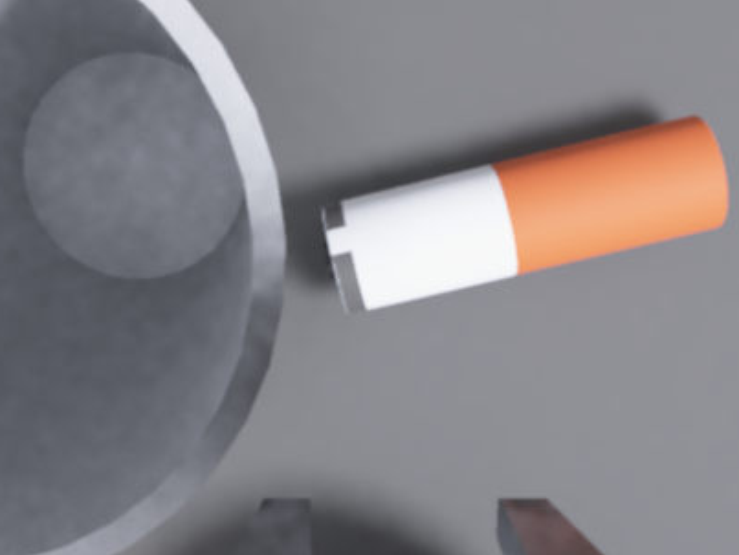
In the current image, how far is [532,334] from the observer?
206 millimetres

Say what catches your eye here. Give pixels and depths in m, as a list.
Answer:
- battery (527, 213): 0.181 m

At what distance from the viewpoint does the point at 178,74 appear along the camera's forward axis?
19.1 centimetres

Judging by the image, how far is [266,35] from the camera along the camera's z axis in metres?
0.194

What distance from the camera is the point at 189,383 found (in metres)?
0.122

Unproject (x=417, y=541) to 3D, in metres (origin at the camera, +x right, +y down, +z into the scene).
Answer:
(0.010, 0.056, 0.214)

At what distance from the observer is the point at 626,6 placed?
7.68 inches

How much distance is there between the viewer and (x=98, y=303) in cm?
18.2

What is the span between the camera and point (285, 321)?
205mm

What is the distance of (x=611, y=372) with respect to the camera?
0.208 meters
